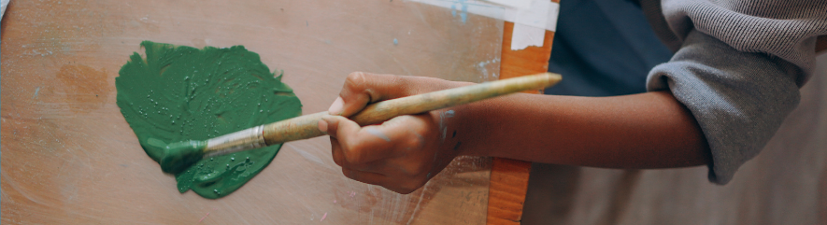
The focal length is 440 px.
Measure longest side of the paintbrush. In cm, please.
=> 25.8cm
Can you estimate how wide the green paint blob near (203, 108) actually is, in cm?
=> 12.3cm
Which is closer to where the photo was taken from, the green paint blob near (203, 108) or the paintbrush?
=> the paintbrush
